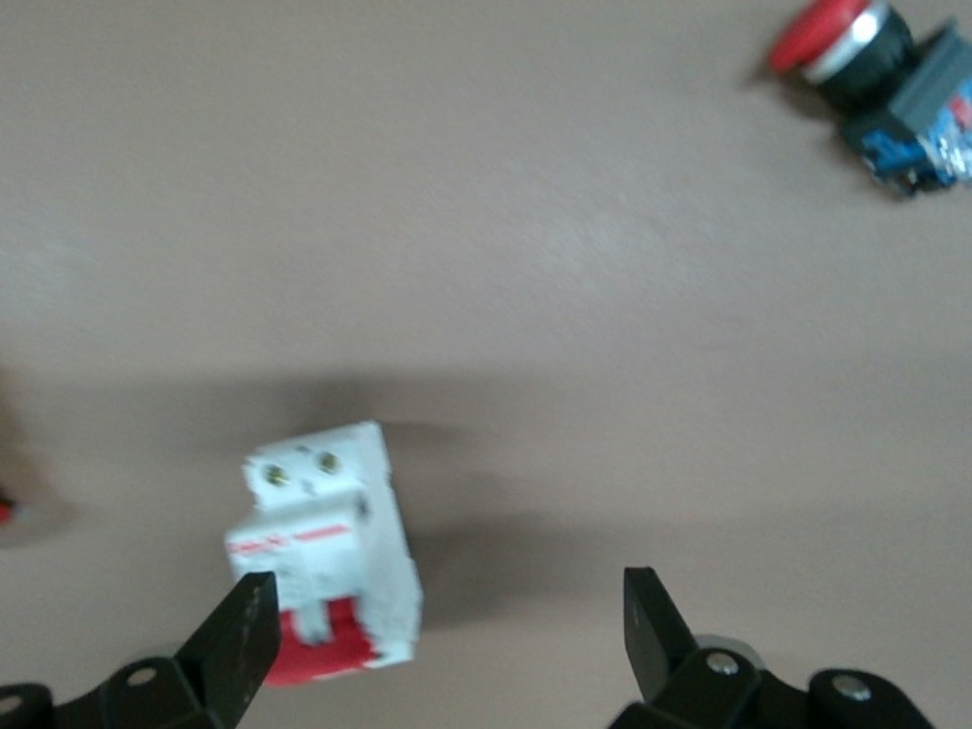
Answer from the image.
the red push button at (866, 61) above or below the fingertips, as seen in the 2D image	Above.
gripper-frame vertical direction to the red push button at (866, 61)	Up.
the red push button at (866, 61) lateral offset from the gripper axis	Right by 13 centimetres.
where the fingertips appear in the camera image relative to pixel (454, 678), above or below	Above.
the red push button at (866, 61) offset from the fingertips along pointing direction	4 centimetres.
